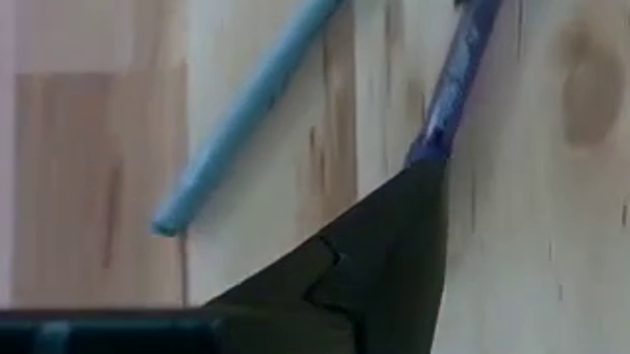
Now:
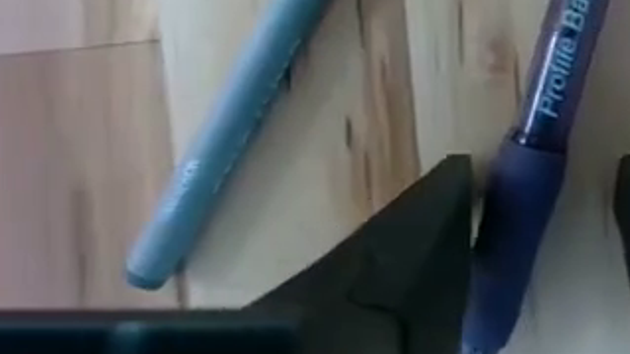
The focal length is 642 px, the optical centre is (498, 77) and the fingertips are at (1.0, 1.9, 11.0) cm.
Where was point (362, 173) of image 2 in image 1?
[318, 161]
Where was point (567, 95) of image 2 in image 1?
[452, 119]
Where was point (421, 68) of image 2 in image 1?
[362, 98]
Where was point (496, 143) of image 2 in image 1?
[408, 145]
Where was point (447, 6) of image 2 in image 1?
[381, 60]
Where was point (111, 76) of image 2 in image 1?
[150, 91]
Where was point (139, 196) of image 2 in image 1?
[164, 173]
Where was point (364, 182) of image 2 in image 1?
[319, 167]
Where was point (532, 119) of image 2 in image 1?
[430, 131]
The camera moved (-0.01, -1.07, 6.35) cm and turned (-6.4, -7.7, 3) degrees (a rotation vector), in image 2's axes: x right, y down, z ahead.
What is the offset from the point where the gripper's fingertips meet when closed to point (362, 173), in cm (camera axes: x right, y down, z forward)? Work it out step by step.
In image 1: (318, 161)
Lens distortion: small
With the camera's turn undone = (318, 161) rotated by (6.4, 7.7, -3) degrees = (412, 94)
Parallax in y = 94 - 173 = -79 px
Pixels from centre = 94 - 77 = 17 px
Depth = (focal length * move down - pixels from centre * move ahead) / parallax = (642 * (-1.07) - 17 * 6.35) / (-79) = (-686.94 - 107.95) / (-79) = -794.89 / (-79) = 10.1 cm
Right of the camera = (x - centre x) * depth / focal length = (362 - 498) * 10.1 / 642 = -2.1 cm
Down from the camera = (y - centre y) * depth / focal length = (173 - 77) * 10.1 / 642 = 1.5 cm
From the fingertips = (right, down, depth) - fingertips = (-2.1, 1.5, 10.1) - (1.0, 1.9, 11.0) = (-3.1, -0.4, -0.9) cm
Is that point where the fingertips would close? maybe
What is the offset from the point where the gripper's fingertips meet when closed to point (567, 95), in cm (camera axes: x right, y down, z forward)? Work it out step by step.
In image 1: (452, 119)
Lens distortion: small
With the camera's turn undone = (452, 119) rotated by (6.4, 7.7, -3) degrees = (539, 47)
Parallax in y = 47 - 95 = -48 px
Pixels from centre = 47 - 77 = -30 px
Depth = (focal length * move down - pixels from centre * move ahead) / parallax = (642 * (-1.07) - (-30) * 6.35) / (-48) = (-686.94 - (-190.5)) / (-48) = -496.44 / (-48) = 10.3 cm
Right of the camera = (x - centre x) * depth / focal length = (567 - 498) * 10.3 / 642 = 1.1 cm
Down from the camera = (y - centre y) * depth / focal length = (95 - 77) * 10.3 / 642 = 0.3 cm
From the fingertips = (right, down, depth) - fingertips = (1.1, 0.3, 10.3) - (1.0, 1.9, 11.0) = (0.1, -1.6, -0.7) cm
Is that point where the fingertips would close? maybe
